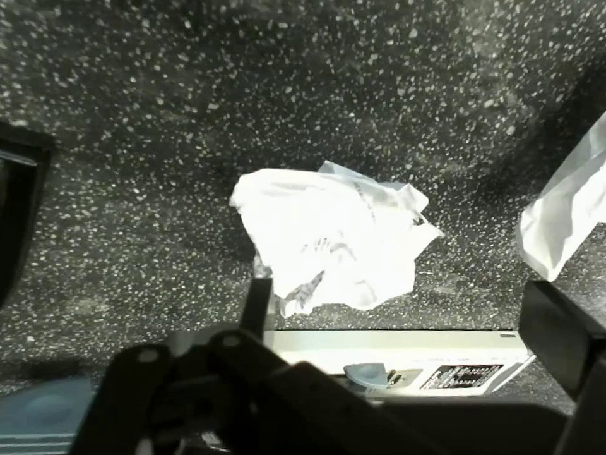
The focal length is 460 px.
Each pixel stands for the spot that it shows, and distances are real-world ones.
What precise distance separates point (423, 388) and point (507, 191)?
8.11 inches

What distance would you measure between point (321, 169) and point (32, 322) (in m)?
0.20

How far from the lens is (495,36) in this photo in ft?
0.64

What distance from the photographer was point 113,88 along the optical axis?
0.19 meters

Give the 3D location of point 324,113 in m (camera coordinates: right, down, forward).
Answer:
(0.010, -0.051, 0.209)

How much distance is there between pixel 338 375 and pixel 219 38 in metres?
0.27

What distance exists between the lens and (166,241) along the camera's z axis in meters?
0.25

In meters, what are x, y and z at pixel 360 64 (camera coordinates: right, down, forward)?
(0.024, -0.069, 0.194)

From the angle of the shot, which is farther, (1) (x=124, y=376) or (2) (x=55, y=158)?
(2) (x=55, y=158)

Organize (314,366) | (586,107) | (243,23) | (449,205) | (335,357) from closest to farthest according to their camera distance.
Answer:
(314,366), (243,23), (586,107), (449,205), (335,357)

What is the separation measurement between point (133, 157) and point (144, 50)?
51mm

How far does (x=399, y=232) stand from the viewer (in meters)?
0.22

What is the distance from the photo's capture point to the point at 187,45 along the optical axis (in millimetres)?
178

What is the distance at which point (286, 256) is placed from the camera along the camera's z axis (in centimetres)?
22.3

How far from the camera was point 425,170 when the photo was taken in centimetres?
24.3

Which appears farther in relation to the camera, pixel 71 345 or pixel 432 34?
pixel 71 345

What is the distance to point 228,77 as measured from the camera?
0.19 metres

